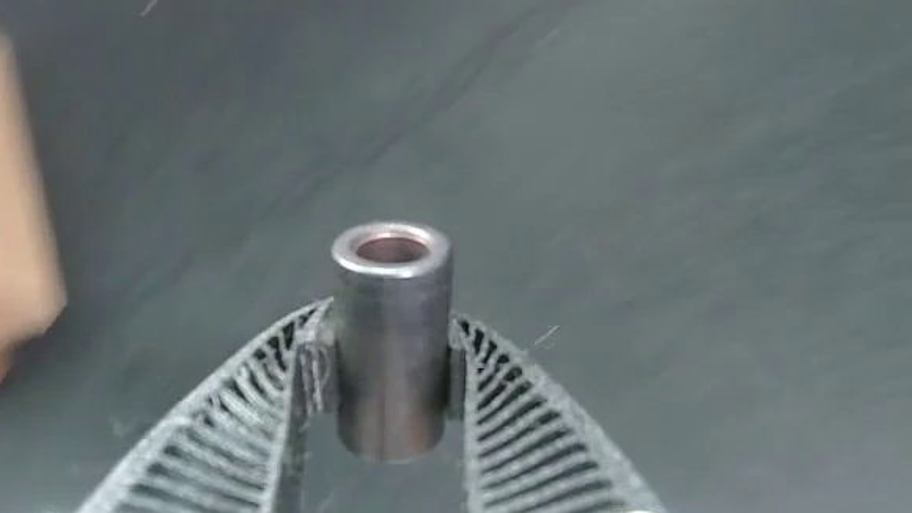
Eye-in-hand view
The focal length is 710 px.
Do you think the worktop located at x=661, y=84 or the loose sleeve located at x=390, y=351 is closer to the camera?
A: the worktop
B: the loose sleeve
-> B
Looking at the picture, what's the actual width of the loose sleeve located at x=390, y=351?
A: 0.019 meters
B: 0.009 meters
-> A
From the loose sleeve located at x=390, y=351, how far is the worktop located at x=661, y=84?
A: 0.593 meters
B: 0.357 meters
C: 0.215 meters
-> C
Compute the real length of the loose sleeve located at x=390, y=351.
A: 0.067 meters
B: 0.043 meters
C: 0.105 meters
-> B
